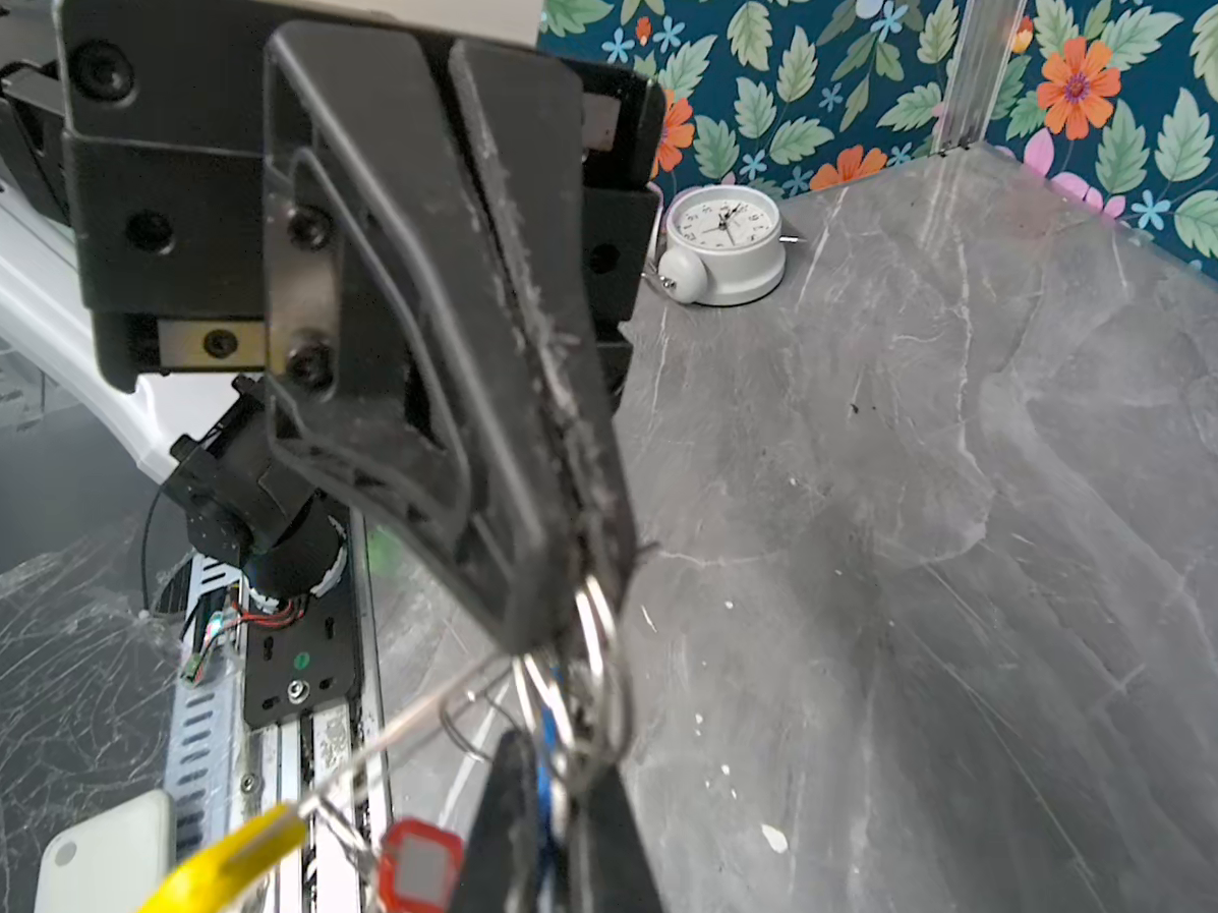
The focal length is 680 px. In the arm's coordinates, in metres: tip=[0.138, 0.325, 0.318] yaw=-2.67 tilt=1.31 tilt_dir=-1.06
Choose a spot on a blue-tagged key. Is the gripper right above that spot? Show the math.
Blue-tagged key: at (544, 776)
Going straight down, the gripper lands at: (540, 763)
Error right in the picture ~ 0.003 m
Error up in the picture ~ -0.009 m
Picture right, in the arm's axes = (cos(yaw), sin(yaw)) = (cos(-2.67), sin(-2.67)) = (-0.891, -0.454)
Picture up, in the arm's axes = (-sin(yaw), cos(yaw)) = (0.454, -0.891)
Move = error right * picture right + error up * picture up = 0.003 * (-0.891, -0.454) + (-0.009) * (0.454, -0.891) = (-0.007, 0.007) m
Goal = tip + move = (0.138, 0.325) + (-0.007, 0.007) = (0.131, 0.332) m
Distance to move = sqrt((-0.007)**2 + 0.007**2) = 0.010 m
Lined up (within 0.02 m)? 0.010 < 0.02, so yes
